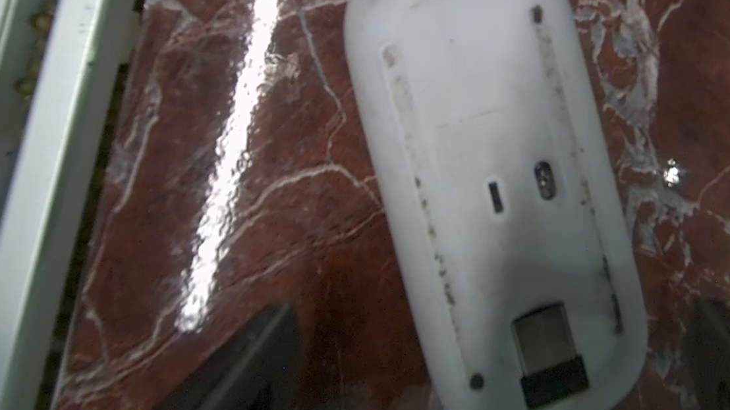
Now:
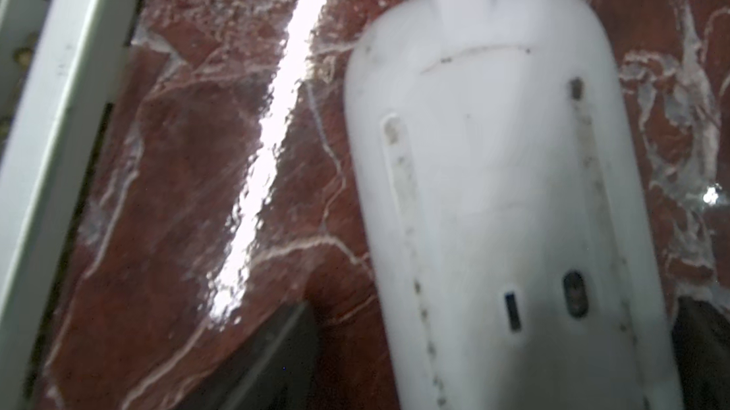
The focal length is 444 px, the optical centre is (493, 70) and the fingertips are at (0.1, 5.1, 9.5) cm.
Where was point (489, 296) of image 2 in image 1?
[476, 185]
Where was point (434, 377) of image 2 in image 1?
[435, 253]
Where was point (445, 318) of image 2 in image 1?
[441, 205]
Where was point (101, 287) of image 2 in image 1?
[130, 220]
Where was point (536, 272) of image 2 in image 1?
[513, 163]
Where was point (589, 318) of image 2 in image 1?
[557, 198]
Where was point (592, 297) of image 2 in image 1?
[558, 180]
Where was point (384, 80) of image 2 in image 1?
[380, 15]
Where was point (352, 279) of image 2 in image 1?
[355, 200]
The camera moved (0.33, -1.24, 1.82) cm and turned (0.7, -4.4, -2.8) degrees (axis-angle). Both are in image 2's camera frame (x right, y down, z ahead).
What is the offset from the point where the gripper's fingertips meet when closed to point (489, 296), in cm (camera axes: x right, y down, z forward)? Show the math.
Match in image 1: (476, 185)
Lens distortion: small
With the camera's turn undone = (476, 185) rotated by (-0.7, 4.4, 2.8) degrees = (504, 191)
Disparity in y = 191 - 296 = -105 px
Pixels from centre = 191 - 70 = 121 px
Depth = (focal length * move down - pixels from centre * move ahead) / disparity = (444 * (-1.24) - 121 * 1.82) / (-105) = (-550.56 - 220.22) / (-105) = -770.78 / (-105) = 7.3 cm
Right of the camera ≈ -0.1 cm
Down from the camera ≈ 3.5 cm
From the fingertips = (right, down, depth) - fingertips = (-0.1, 3.5, 7.3) - (0.1, 5.1, 9.5) = (-0.2, -1.6, -2.2) cm
Between the fingers? no
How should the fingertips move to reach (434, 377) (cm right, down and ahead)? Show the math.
Match in image 1: (435, 253)
Lens distortion: small
With the camera's turn undone = (435, 253) rotated by (-0.7, 4.4, 2.8) degrees = (460, 256)
Disparity in y = 256 - 377 = -121 px
Pixels from centre = 256 - 70 = 186 px
Depth = (focal length * move down - pixels from centre * move ahead) / disparity = (444 * (-1.24) - 186 * 1.82) / (-121) = (-550.56 - 338.52) / (-121) = -889.08 / (-121) = 7.3 cm
Right of the camera ≈ -1.0 cm
Down from the camera ≈ 4.8 cm
From the fingertips = (right, down, depth) - fingertips = (-1.0, 4.8, 7.3) - (0.1, 5.1, 9.5) = (-1.1, -0.3, -2.2) cm
Between the fingers? maybe
